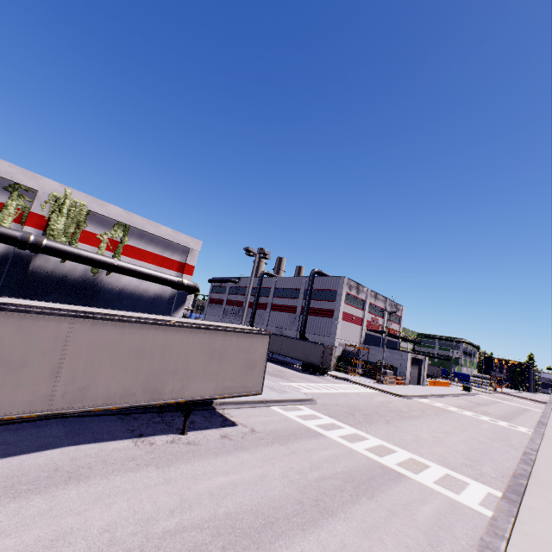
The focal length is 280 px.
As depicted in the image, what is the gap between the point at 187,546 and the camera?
529 cm

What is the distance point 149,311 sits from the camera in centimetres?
2305

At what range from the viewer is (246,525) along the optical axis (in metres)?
6.15

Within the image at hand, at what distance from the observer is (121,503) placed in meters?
6.07

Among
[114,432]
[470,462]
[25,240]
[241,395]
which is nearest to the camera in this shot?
[114,432]

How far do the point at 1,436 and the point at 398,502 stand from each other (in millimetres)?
11826

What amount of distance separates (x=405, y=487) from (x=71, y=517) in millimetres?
9724

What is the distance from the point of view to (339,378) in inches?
1410

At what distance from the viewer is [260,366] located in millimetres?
12406

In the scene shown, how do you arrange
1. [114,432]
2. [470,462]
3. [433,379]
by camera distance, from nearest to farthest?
[114,432], [470,462], [433,379]

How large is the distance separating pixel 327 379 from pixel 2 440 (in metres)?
29.5

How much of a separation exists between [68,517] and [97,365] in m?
3.60

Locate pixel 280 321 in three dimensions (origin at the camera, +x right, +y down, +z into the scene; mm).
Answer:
(903, 8618, 52531)

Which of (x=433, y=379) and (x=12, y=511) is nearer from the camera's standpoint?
(x=12, y=511)

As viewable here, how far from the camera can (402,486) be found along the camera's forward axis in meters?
9.48

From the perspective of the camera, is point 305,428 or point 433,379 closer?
point 305,428

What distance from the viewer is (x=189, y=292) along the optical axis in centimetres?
2567

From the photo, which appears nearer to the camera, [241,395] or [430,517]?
[430,517]

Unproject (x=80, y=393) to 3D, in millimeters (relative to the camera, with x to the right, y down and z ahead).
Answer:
(-5538, 3338, 7824)

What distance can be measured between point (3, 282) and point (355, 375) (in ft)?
128

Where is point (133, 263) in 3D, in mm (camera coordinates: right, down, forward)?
(-11483, -1006, 22203)

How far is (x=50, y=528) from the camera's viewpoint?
5156 mm

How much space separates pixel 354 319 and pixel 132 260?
36351 mm
